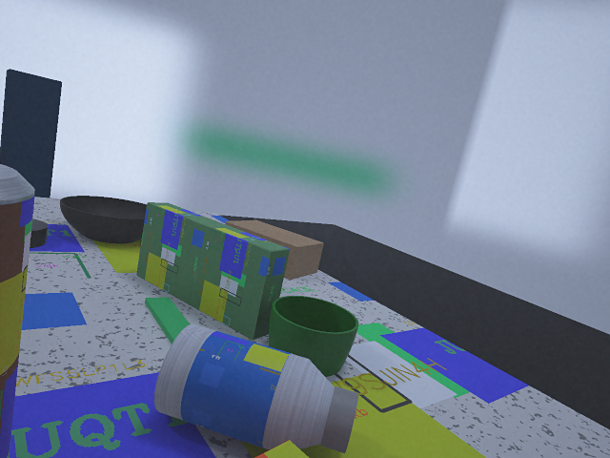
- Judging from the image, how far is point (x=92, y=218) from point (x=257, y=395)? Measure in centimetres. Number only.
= 35.6
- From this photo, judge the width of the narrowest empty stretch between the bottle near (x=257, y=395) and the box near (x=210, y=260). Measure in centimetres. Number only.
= 7.9
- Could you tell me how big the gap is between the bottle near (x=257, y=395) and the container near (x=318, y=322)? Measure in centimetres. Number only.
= 4.6
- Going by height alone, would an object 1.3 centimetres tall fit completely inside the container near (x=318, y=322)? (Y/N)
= Y
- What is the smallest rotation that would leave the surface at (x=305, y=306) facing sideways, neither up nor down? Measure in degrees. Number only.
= 3
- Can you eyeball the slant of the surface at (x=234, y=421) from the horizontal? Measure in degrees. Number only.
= 83
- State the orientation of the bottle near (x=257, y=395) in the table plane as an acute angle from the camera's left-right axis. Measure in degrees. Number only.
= 11
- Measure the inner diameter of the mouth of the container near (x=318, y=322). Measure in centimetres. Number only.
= 6.5
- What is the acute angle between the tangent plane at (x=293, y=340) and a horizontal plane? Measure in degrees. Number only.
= 85
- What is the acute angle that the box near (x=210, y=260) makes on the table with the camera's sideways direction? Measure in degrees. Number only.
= 34
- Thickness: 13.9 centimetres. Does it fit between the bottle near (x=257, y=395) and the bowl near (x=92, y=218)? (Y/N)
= Y
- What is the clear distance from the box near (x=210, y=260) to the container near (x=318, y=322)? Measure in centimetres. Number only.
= 0.6
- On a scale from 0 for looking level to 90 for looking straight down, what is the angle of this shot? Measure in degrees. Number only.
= 10
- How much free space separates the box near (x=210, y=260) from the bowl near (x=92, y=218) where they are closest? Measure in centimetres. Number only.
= 7.5
